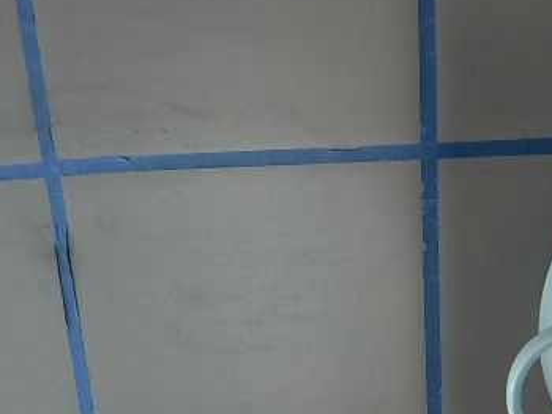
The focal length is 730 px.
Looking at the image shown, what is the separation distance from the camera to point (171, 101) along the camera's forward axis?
1.481ft

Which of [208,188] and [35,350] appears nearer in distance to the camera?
[208,188]

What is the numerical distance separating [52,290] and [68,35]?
0.170 metres

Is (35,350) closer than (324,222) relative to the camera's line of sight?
No

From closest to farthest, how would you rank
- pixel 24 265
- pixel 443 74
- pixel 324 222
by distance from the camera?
pixel 443 74, pixel 324 222, pixel 24 265

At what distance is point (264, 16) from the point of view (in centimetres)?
43.0

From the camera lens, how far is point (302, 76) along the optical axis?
1.428ft

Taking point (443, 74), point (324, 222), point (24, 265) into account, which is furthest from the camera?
point (24, 265)

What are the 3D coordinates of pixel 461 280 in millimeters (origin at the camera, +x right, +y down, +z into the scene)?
(116, 46, 453)

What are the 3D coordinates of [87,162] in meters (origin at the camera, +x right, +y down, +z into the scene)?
(-0.120, -0.028, 0.470)

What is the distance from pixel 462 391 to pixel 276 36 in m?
0.255

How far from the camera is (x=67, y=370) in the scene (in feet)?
1.680

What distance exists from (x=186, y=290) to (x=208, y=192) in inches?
2.71

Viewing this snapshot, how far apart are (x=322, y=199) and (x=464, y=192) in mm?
86

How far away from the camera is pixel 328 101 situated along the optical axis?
0.437 m

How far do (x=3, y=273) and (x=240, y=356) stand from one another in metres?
0.170

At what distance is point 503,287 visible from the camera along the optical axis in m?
0.450

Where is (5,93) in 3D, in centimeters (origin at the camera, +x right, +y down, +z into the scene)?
(-17.1, -7.2, 46.6)

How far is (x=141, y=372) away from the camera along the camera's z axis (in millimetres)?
504

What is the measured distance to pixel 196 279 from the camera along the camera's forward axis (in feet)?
1.573

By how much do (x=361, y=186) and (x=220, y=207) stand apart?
9.1 centimetres

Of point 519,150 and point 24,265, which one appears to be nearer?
point 519,150

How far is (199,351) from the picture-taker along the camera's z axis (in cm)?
49.3
